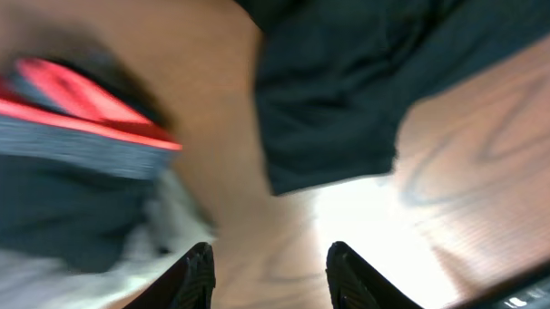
**Question:** i need the depth for point [252, 43]
[metres] No need to be exact.
**Answer:** 0.34 metres.

**Question:** Need the closer of point [100, 169] and point [259, 276] to the camera.
**Answer:** Point [100, 169].

**Question:** What distance is point [523, 149] from the camera at? [metres] No need to be exact.
**Answer:** 0.34 metres.

**Question:** Estimate the camera's range to point [421, 281]. [metres] No need to be exact.
**Answer:** 0.38 metres.

**Question:** Point [439, 116] — depth? [metres] No need to be exact.
**Answer:** 0.34 metres.

